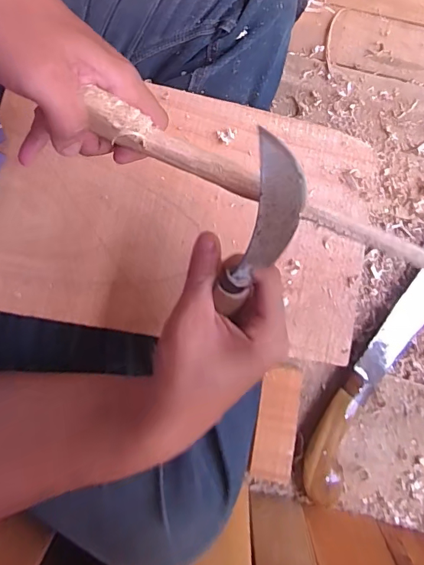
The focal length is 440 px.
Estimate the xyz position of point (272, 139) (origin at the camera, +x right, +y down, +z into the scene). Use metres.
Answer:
(0.027, -0.065, 0.177)

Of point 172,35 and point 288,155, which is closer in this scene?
point 288,155

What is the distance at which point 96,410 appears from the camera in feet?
1.047

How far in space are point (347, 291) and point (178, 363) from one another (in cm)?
18.6

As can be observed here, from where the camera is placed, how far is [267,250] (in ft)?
0.822

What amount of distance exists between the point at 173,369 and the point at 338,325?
7.11 inches

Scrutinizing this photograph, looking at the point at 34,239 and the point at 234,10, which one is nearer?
the point at 234,10

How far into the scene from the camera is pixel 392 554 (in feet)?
1.824

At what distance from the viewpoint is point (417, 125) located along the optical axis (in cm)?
52.5

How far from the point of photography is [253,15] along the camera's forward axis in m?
0.318

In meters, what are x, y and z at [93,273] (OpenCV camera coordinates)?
(-0.094, -0.019, 0.372)

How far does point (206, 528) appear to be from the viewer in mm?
400

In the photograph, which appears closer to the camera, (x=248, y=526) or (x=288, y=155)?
(x=288, y=155)

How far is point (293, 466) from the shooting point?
60.1 cm

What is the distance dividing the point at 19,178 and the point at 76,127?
16.1cm

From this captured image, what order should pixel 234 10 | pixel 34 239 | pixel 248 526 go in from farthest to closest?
pixel 248 526 > pixel 34 239 > pixel 234 10

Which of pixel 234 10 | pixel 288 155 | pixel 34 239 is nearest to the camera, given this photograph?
pixel 288 155

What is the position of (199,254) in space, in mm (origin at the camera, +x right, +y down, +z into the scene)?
(-7, -25, 279)

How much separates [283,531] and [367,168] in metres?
0.367

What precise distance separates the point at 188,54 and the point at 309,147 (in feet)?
0.446

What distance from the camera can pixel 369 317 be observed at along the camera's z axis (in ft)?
1.866

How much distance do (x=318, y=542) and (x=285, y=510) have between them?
0.132 ft

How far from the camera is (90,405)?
32.3 centimetres
